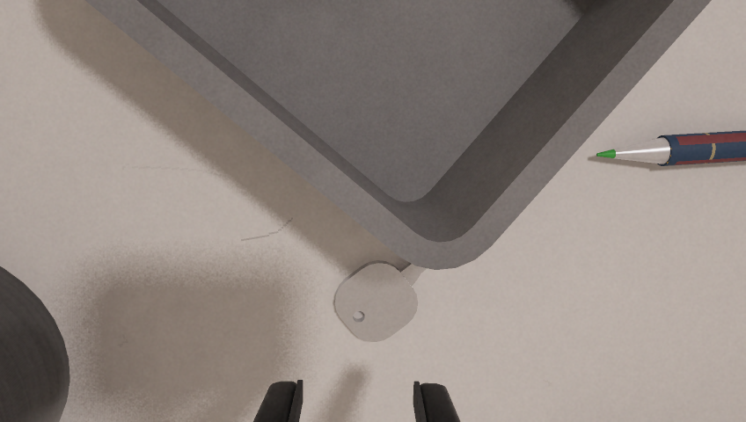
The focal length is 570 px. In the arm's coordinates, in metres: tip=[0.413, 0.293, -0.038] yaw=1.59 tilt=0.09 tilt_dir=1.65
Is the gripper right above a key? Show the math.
Key: pixel (378, 299)
Spot straight below the gripper: (343, 297)
Offset right in the image ≈ 0.012 m
Offset up in the image ≈ 0.000 m
Image right, in the arm's axes = (cos(yaw), sin(yaw)) = (cos(1.59), sin(1.59)) = (-0.019, 1.000)
Image up, in the arm's axes = (-sin(yaw), cos(yaw)) = (-1.000, -0.019)
Move = offset right × image right + offset up × image up = 0.012 × (-0.019, 1.000) + 0.000 × (-1.000, -0.019) = (0.000, 0.012) m
Goal = tip + move = (0.413, 0.293) + (0.000, 0.012) = (0.413, 0.305) m
Distance to move = √(0.000² + 0.012²) = 0.012 m
Lined up (within 0.02 m)? 0.012 < 0.02, so yes
